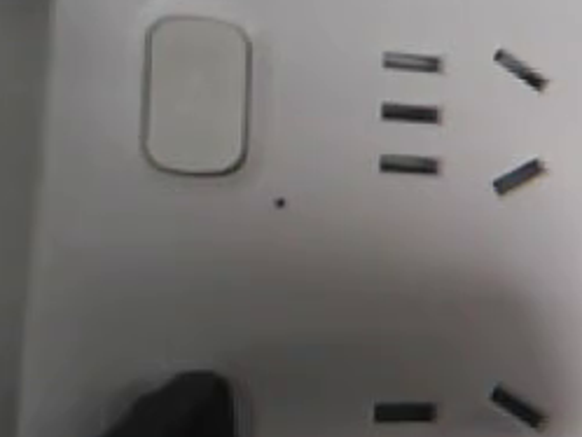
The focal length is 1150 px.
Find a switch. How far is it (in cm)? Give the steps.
Position in the image: (195, 54)
Edge pixels: (193, 174), (201, 20)
Apparent span = sqrt((201 - 193)^2 + (174 - 20)^2) = 154 px
Real span ≈ 1.7 cm
Distance = focal length * real span / apparent span = 1150 * 1.7 / 154 = 12.7 cm
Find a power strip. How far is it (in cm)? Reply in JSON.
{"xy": [330, 160], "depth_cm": 13.3}
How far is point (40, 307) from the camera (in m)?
0.122
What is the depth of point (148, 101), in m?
0.127
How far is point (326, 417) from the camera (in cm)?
12.9
